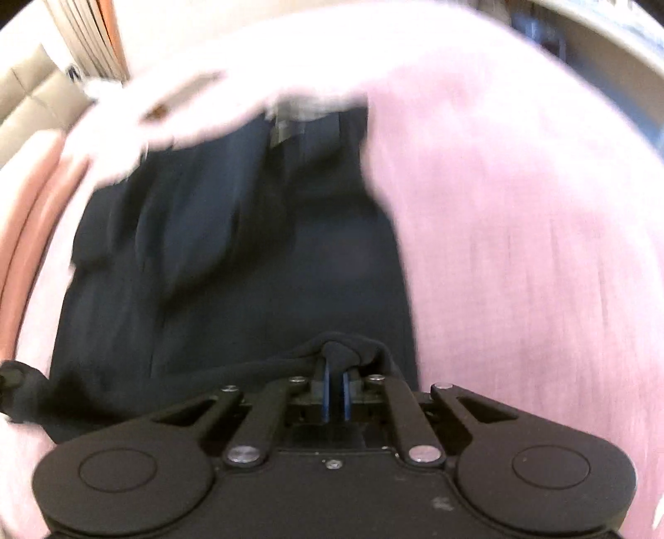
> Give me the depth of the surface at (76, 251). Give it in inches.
approx. 13.2 inches
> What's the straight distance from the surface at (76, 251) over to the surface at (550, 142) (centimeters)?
approx. 73.4 centimeters
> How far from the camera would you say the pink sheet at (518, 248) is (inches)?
approx. 10.8 inches
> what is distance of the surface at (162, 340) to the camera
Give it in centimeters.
approx. 26.6 centimeters
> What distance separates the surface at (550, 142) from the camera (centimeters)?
approx. 34.4 centimeters
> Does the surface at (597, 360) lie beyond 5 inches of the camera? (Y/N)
Y
